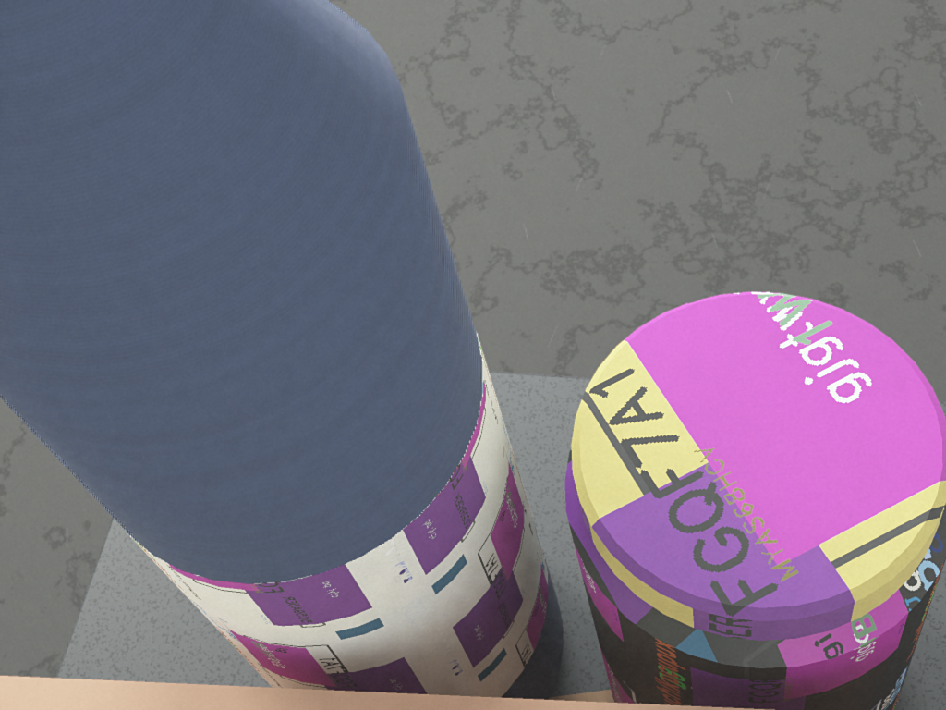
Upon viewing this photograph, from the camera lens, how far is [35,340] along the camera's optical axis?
191 mm

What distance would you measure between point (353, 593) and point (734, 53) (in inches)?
48.41

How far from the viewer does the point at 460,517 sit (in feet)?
0.901

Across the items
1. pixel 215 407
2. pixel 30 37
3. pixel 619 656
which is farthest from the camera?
pixel 619 656

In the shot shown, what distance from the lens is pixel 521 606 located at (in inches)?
13.20

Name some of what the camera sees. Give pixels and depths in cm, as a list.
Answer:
- jar [758,507]: 26.4 cm

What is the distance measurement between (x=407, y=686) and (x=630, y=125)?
3.655ft

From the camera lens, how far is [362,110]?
201mm

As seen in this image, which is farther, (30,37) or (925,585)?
(925,585)

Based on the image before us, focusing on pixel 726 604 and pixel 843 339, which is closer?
pixel 726 604

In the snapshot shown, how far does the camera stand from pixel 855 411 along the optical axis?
27.2 centimetres

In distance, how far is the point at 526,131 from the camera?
54.56 inches

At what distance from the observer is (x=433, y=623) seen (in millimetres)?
296

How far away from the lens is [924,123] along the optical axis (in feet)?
4.265

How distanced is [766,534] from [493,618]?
0.281 ft

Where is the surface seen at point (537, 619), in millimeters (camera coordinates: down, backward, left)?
(73, -355, -18)

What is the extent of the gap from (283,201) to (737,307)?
13.5cm

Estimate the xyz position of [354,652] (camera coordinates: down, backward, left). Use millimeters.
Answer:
(68, -292, 27)
